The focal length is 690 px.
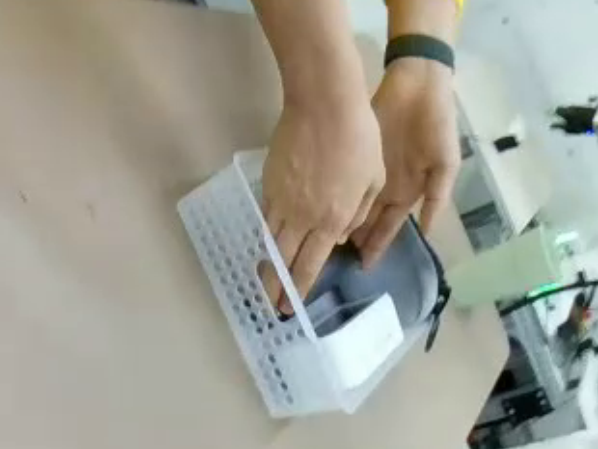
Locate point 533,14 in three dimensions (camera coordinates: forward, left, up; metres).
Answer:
(3.086, -1.103, 1.011)

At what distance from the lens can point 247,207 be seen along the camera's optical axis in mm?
523

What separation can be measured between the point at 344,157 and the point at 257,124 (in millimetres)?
267

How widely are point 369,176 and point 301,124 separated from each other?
60 mm

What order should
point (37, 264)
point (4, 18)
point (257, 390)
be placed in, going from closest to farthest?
point (37, 264)
point (4, 18)
point (257, 390)

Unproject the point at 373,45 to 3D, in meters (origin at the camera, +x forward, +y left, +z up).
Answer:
(1.182, -0.130, 0.312)

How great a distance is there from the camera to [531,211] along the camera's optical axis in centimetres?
213.7

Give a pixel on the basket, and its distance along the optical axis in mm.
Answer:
(242, 263), 536 mm

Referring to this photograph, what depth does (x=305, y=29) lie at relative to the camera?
44.7 centimetres

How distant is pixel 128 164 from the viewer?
1.734 feet

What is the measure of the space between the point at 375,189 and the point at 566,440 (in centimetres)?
73.7

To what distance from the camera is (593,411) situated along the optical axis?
2.092 m

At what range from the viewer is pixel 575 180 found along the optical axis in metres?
3.267

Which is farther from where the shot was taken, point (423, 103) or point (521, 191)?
point (521, 191)

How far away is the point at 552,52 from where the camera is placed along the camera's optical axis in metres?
3.091

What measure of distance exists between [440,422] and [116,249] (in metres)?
0.522

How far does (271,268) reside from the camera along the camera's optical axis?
1.698 ft
